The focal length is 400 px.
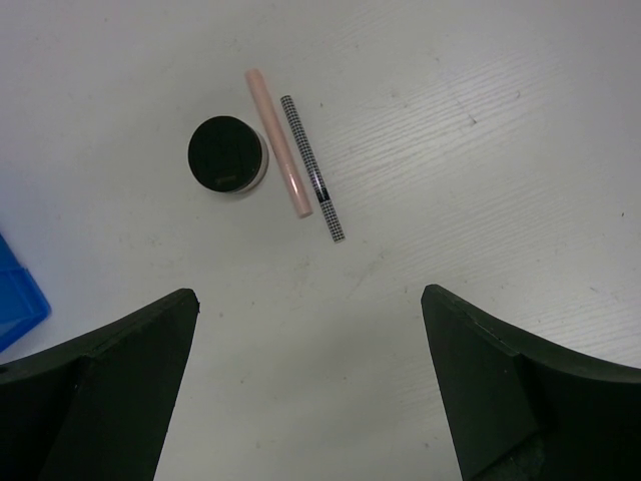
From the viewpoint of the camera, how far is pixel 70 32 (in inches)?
14.56

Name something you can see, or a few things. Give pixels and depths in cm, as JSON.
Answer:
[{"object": "blue tray", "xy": [15, 291], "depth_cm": 36.7}]

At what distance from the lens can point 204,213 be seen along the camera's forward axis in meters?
0.355

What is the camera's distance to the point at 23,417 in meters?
0.064

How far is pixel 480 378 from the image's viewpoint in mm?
96

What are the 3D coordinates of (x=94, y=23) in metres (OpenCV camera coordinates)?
(-0.213, -0.205, 0.365)

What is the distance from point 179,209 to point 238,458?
9.24 inches

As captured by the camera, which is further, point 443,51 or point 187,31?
point 187,31

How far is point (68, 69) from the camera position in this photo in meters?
0.372

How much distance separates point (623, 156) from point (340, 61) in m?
0.230

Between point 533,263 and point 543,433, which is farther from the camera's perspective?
point 533,263

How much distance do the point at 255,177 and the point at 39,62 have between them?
0.838 feet

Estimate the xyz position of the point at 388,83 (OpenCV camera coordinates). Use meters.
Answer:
(0.053, -0.130, 0.321)

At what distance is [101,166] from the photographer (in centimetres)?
37.1

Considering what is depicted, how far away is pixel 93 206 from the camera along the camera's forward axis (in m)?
0.375

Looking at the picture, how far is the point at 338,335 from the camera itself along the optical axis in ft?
1.115

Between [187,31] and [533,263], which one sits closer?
[533,263]

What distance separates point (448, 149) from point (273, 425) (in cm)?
28.1
